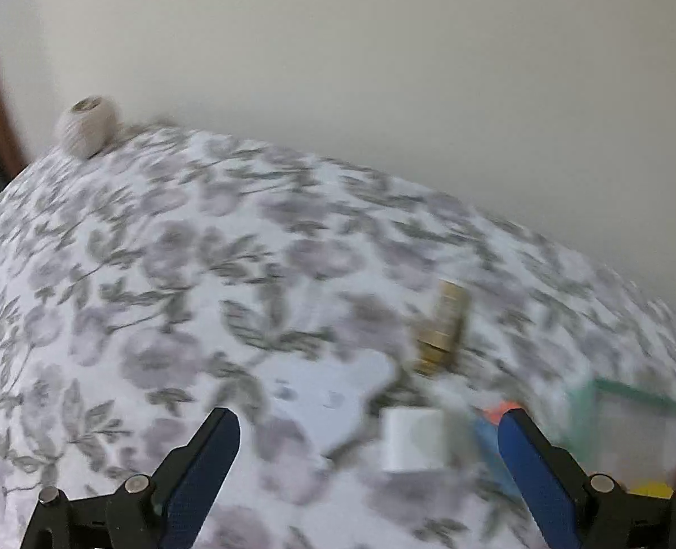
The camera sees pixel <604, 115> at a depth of 256 mm.
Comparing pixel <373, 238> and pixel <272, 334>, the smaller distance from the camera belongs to pixel <272, 334>.
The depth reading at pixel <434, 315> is 273 mm.
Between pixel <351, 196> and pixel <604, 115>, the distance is 296 mm.
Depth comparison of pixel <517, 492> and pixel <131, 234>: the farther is pixel <131, 234>.
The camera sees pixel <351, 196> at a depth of 364 mm.
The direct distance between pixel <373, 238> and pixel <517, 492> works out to 249 mm.
